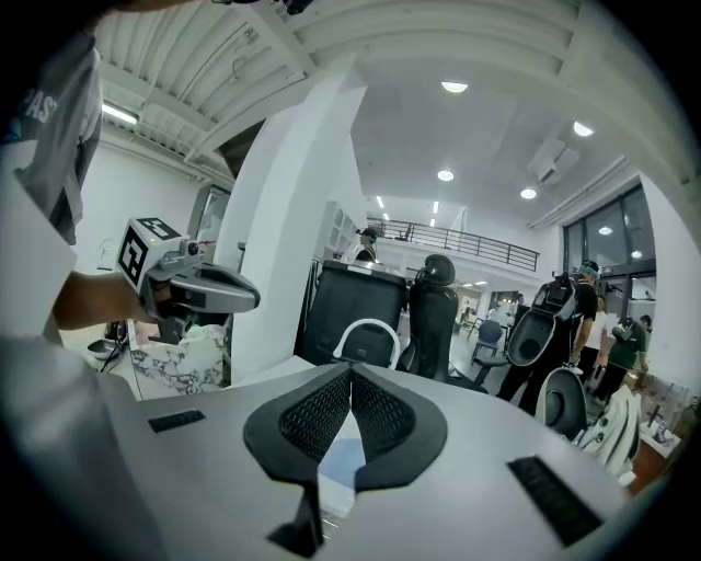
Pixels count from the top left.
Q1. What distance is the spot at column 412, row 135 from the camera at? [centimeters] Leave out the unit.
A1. 320.2

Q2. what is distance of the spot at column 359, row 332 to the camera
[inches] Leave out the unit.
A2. 35.7

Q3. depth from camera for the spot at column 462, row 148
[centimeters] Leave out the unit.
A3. 305.8

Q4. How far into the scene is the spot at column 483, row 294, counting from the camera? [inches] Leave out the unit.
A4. 197.4

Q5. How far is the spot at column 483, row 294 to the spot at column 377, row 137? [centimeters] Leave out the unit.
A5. 603.6

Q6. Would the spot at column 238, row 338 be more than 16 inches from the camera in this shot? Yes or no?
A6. yes

